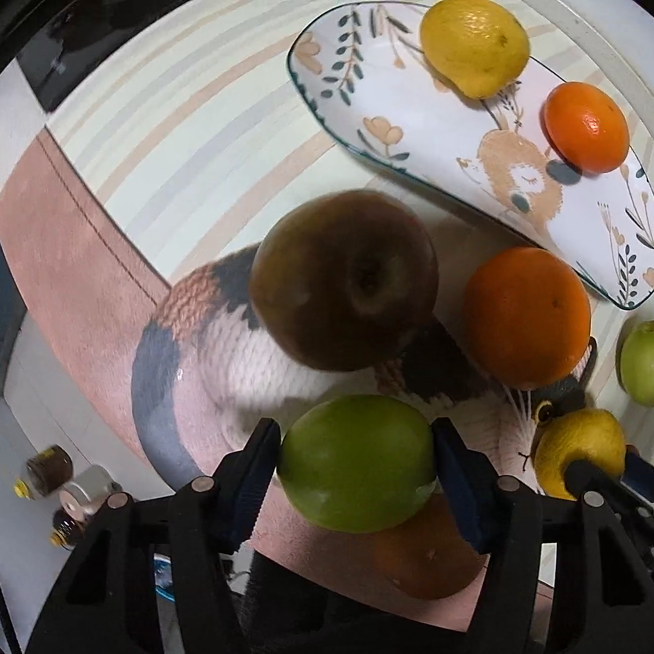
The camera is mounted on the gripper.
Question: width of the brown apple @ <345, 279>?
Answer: 5.9 cm.

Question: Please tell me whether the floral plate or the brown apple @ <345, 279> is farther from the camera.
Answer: The floral plate.

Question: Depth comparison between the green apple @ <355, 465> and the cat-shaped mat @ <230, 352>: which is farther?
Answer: The cat-shaped mat.

